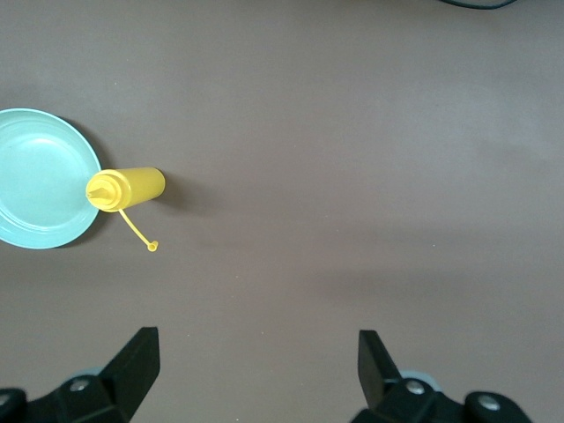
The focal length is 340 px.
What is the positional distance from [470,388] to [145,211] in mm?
634

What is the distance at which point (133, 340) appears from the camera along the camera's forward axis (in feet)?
0.441

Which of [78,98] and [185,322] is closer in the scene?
[78,98]

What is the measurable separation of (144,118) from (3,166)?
0.214 m

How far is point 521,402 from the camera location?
24.22 inches

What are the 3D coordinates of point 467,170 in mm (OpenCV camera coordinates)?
(288, -67, 534)

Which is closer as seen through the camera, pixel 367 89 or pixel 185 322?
pixel 367 89

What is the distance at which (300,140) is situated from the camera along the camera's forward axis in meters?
0.512

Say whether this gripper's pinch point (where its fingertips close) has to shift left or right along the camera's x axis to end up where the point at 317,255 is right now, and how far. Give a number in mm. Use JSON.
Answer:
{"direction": "right", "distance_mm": 64}

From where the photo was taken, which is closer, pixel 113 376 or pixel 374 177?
pixel 113 376

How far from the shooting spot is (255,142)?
1.667ft

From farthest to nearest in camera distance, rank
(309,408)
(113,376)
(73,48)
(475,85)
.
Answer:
(309,408), (475,85), (73,48), (113,376)

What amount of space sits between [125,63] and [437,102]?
46.1 centimetres

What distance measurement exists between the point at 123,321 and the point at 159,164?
0.858ft

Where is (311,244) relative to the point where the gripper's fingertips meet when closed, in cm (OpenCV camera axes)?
(5.4, -1.0, 37.7)

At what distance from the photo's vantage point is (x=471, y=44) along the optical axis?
0.500 meters

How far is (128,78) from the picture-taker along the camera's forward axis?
1.588 ft

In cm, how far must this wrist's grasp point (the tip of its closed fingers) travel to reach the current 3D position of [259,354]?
44.5

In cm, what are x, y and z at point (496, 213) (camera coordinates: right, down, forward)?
(34.4, 0.1, 54.9)

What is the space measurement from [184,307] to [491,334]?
525mm

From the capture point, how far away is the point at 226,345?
0.564 metres

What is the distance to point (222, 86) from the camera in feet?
1.616

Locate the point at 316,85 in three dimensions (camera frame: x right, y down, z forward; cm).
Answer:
(4.8, -18.8, 49.9)

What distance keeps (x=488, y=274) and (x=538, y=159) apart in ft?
0.654

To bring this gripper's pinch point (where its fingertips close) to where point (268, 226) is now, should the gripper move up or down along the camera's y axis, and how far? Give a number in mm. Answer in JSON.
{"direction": "up", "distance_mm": 38}

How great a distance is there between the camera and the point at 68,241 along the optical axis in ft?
1.625

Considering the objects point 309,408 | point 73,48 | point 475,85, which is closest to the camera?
point 73,48
